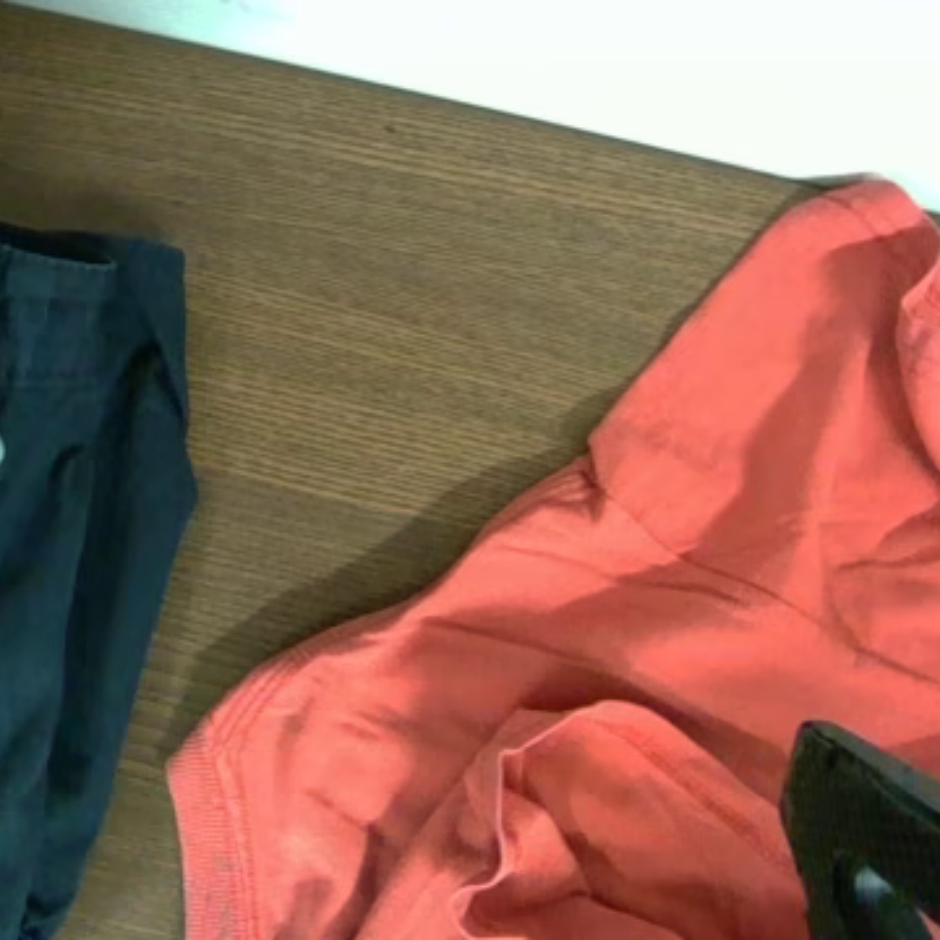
what correction lines the end effector up with the navy garment at (x=40, y=314)? horizontal and vertical
[cm] Answer in a sentence.

Shift it 9.6 cm to the left and 0.7 cm up.

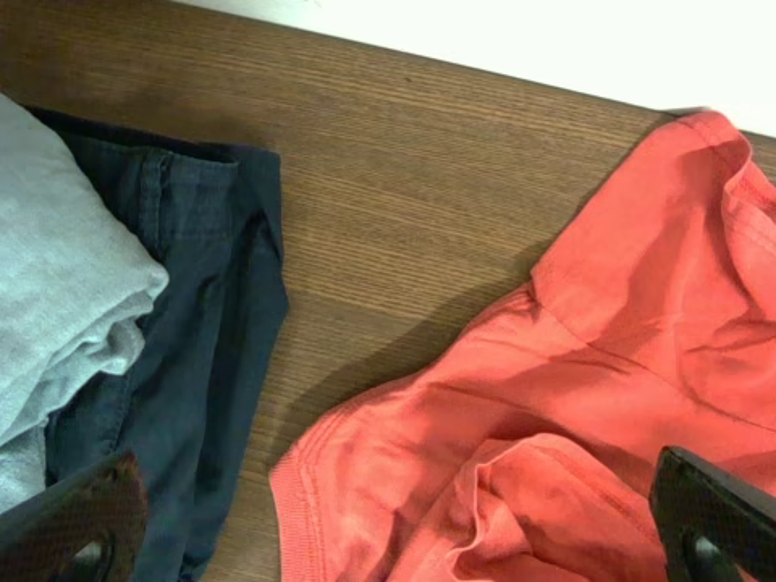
what correction lines the end effector up with the navy garment at (x=191, y=193)? horizontal and vertical
[cm] Answer in a sentence.

Shift it 9.6 cm to the left and 0.8 cm up.

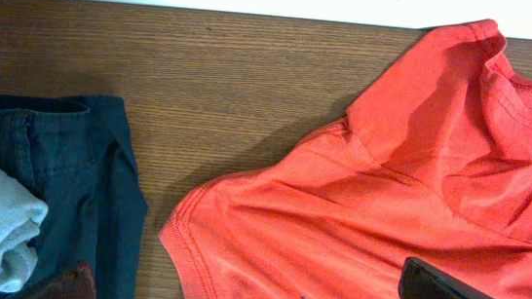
what correction lines the end effector up with the navy garment at (x=57, y=140)? horizontal and vertical
[cm] Answer in a sentence.

Shift it 11.4 cm to the left and 0.2 cm up.

